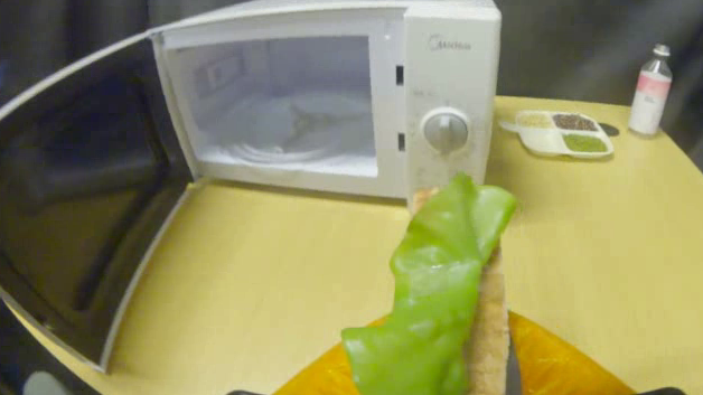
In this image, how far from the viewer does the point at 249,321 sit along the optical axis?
0.329m

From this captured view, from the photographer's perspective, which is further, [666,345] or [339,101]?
[339,101]

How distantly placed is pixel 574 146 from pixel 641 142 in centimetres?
17.3

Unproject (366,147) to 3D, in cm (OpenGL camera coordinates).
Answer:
(1.9, 7.4, -46.5)

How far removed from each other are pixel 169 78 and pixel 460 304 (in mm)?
470

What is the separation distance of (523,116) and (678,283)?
449 millimetres

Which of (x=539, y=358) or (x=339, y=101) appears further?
(x=339, y=101)

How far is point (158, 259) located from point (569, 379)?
457mm

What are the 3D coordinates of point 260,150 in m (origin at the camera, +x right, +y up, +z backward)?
(-0.133, 0.072, -0.496)

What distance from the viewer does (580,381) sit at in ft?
0.240

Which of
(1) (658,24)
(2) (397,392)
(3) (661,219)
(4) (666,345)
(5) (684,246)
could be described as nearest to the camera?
(2) (397,392)

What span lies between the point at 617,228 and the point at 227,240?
484 millimetres

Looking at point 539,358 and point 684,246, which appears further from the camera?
point 684,246

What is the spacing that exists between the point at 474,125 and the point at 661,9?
614mm

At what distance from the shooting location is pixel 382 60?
32.5 cm

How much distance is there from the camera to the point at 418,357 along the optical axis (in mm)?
78

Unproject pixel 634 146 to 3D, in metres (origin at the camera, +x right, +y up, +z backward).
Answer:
(0.506, 0.099, -0.491)

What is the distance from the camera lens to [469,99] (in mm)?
295

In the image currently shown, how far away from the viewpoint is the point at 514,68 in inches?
25.46

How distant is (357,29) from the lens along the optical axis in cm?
30.7

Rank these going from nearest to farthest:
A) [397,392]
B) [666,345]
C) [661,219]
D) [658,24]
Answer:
[397,392] → [666,345] → [661,219] → [658,24]

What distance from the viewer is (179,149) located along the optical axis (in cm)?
47.1

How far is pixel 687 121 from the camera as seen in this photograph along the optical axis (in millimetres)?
567
